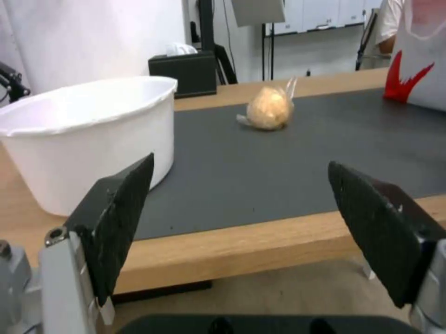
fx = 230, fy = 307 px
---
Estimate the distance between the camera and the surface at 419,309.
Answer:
7.5 centimeters
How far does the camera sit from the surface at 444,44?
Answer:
39.2 centimeters
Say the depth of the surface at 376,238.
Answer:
9.0 centimeters
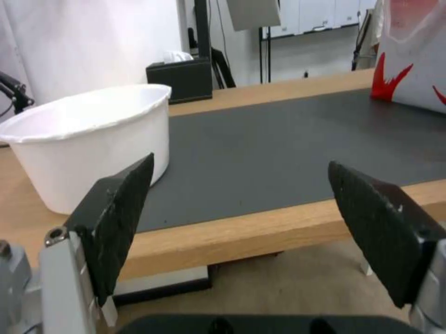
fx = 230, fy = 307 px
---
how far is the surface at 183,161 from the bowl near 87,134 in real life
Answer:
16.3 centimeters
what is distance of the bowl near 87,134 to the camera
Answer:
24.7 centimeters
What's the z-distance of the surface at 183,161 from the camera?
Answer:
38.7 centimeters
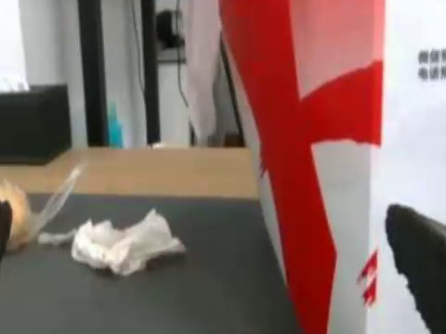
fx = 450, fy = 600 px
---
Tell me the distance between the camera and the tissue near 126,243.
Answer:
43.9 centimeters
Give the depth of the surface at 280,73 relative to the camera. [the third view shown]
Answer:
28.4 centimeters
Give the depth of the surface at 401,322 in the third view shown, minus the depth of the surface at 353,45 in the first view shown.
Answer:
-278.0 centimeters
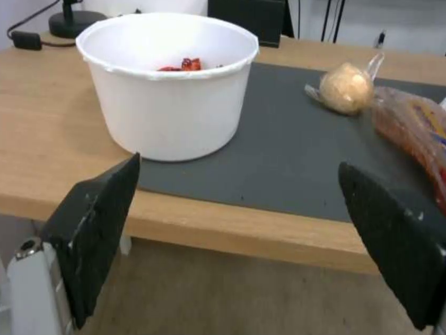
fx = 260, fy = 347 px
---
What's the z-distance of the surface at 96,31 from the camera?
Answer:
34.3 centimeters
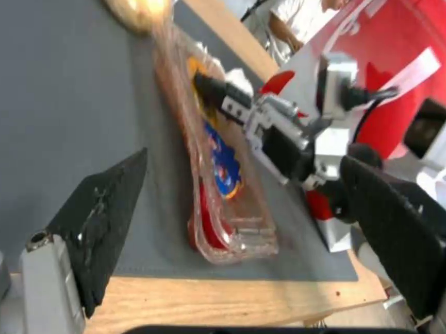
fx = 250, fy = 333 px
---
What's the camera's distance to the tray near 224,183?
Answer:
21.6 centimeters
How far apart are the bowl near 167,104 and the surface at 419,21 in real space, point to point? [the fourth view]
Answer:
347.3 centimeters
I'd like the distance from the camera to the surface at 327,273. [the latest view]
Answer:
41.0 centimeters
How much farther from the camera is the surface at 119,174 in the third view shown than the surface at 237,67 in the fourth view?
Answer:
44.1 centimeters
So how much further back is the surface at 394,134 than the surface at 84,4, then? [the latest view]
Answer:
11.9 centimeters
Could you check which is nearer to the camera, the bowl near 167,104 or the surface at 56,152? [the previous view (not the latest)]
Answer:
the bowl near 167,104
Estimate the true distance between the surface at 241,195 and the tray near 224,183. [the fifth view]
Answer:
2.4 centimeters
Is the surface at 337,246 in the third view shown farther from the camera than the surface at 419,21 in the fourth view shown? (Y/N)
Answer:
N
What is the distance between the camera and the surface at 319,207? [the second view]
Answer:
26.4 centimeters
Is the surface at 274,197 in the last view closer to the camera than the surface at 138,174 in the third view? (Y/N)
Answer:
Y
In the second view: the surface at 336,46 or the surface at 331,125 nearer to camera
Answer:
the surface at 331,125
